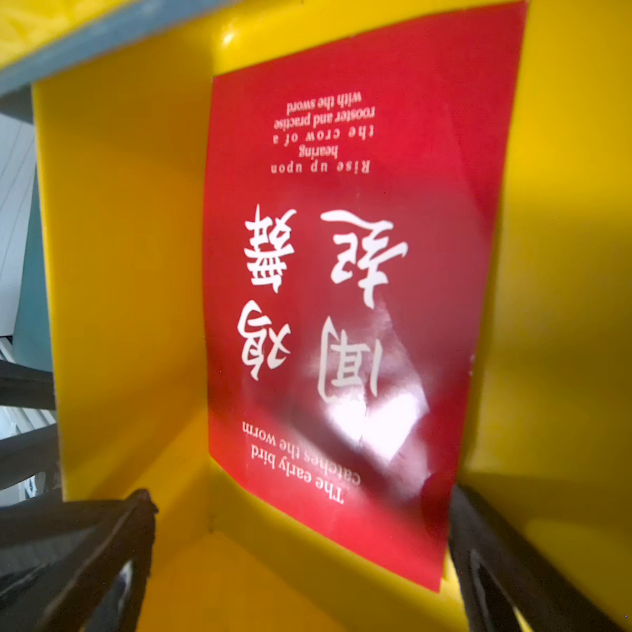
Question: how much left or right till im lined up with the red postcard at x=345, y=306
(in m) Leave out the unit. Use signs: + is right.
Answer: 0.014

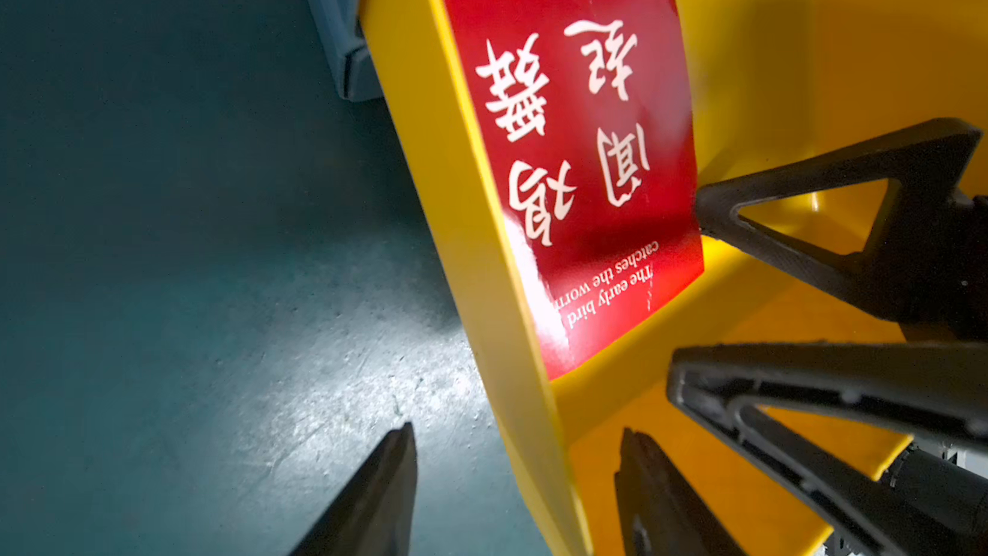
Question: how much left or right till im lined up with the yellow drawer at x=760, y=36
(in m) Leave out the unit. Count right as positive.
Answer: 0.096

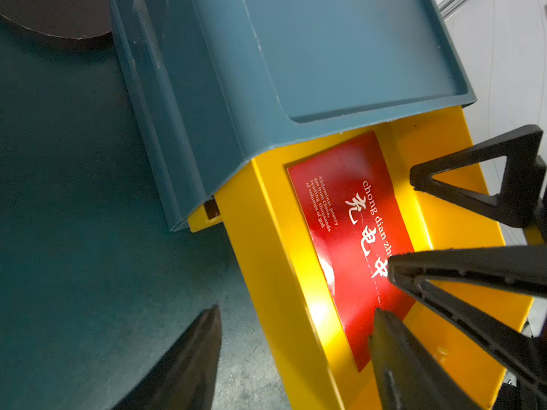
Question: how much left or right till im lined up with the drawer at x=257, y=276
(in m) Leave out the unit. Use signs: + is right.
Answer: -0.019

